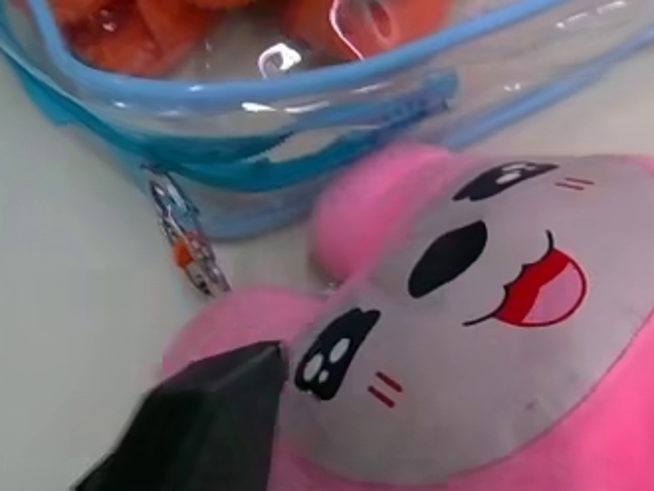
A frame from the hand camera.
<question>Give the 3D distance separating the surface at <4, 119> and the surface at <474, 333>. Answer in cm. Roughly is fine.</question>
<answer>16 cm.</answer>
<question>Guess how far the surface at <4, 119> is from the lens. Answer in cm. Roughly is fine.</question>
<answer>21 cm.</answer>
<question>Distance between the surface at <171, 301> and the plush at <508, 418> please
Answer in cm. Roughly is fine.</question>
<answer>11 cm.</answer>
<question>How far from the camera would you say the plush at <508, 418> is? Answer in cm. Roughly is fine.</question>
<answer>9 cm.</answer>
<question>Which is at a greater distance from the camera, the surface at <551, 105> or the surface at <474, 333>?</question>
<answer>The surface at <551, 105>.</answer>
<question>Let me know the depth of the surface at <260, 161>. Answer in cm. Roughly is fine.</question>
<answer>18 cm.</answer>
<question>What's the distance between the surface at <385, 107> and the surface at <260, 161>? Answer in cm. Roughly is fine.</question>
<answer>3 cm.</answer>
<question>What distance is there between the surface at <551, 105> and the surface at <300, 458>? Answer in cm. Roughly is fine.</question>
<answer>11 cm.</answer>
